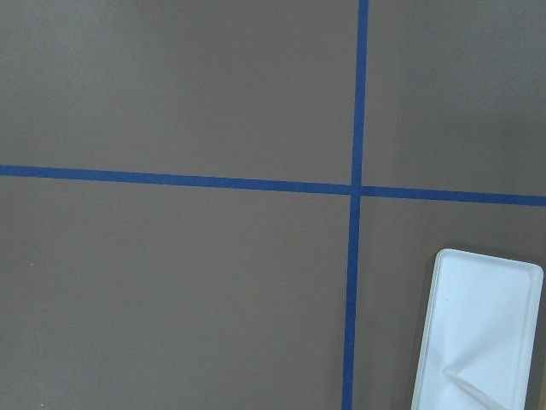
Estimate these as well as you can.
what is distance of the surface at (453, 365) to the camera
38.3 centimeters.

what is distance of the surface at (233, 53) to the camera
39.4 centimeters.

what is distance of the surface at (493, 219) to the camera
39.6 centimeters.

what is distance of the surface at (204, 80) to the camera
39.1 centimeters.

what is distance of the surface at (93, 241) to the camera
38.1 centimeters.

